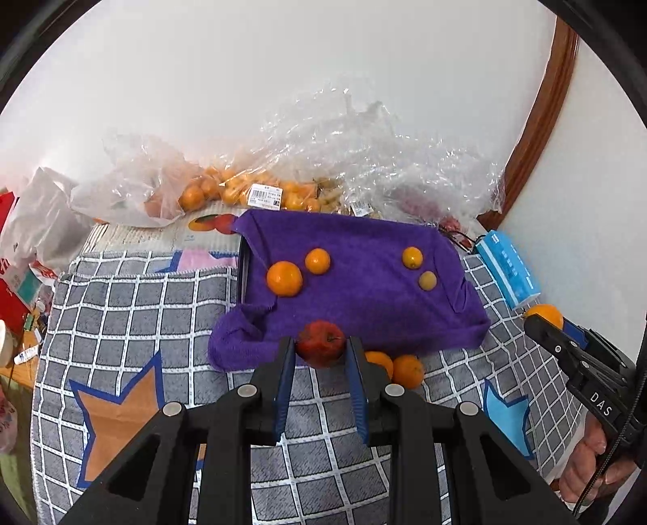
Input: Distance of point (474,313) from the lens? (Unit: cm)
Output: About 31.4 cm
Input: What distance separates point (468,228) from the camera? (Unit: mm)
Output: About 530 mm
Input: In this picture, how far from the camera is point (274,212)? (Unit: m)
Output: About 0.338 m
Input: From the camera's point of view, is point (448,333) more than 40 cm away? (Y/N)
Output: N
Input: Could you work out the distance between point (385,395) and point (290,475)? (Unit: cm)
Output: About 16.9 cm
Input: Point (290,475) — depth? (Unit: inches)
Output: About 6.6 in
